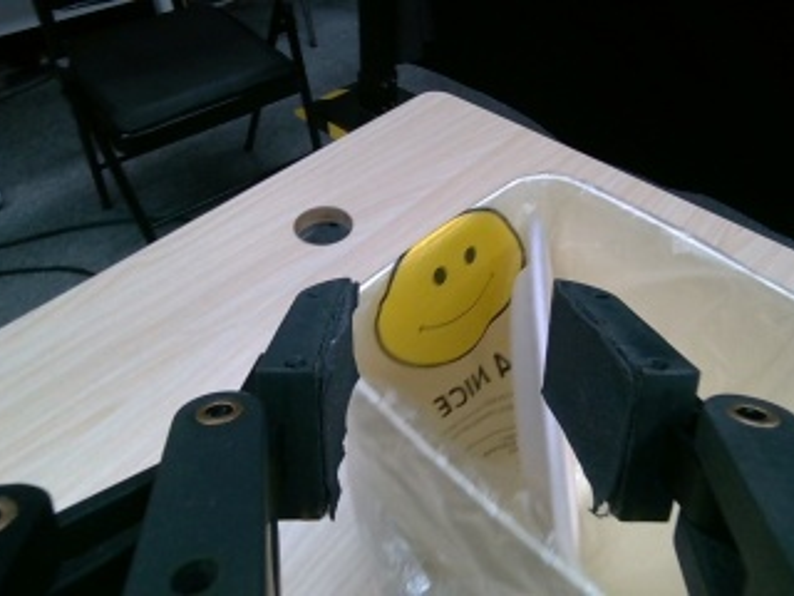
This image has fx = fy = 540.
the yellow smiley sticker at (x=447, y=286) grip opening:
0.09 meters
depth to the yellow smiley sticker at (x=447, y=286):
0.24 meters
